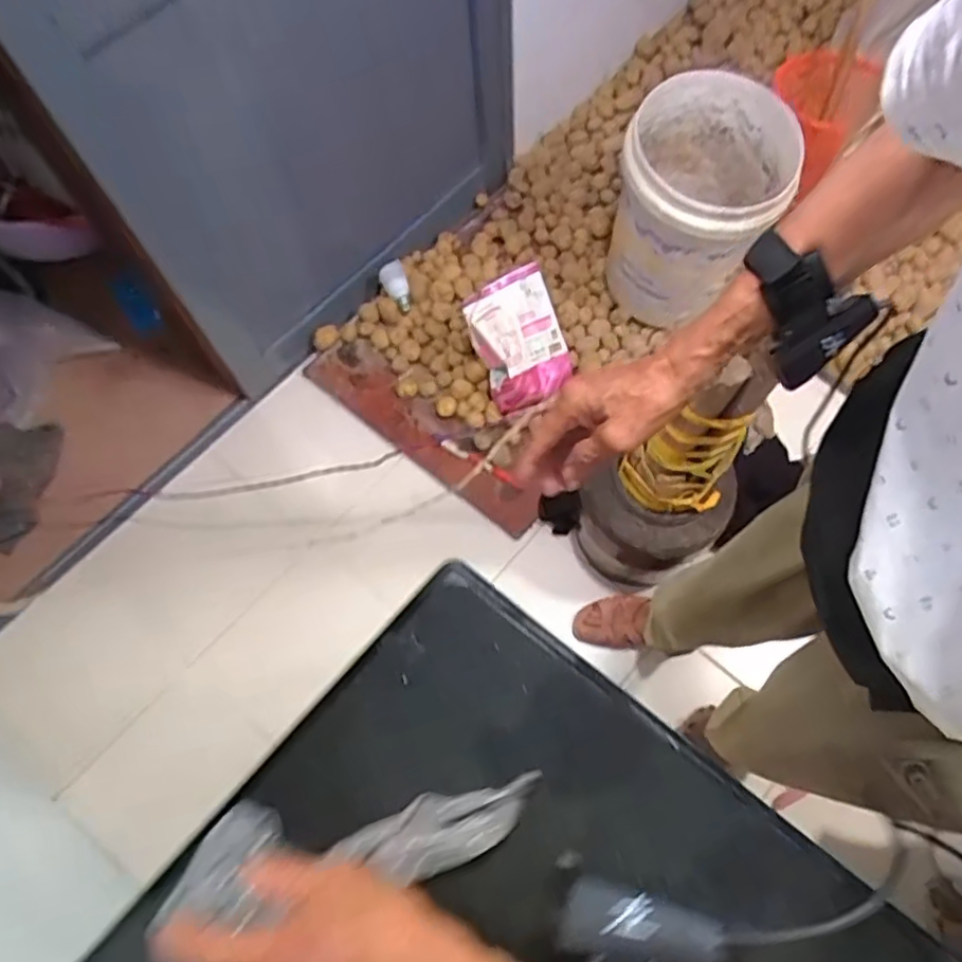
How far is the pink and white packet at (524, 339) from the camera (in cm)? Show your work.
Edges: (496, 279), (540, 404)
Physical size ~ 25.9 cm
Size in pixels = sqrt((540 - 496)**2 + (404 - 279)**2) = 133 px
Focal length ~ 690 px
Depth = focal length * physical size / size in pixels = 690 * 25.9 / 133 = 134.4 cm
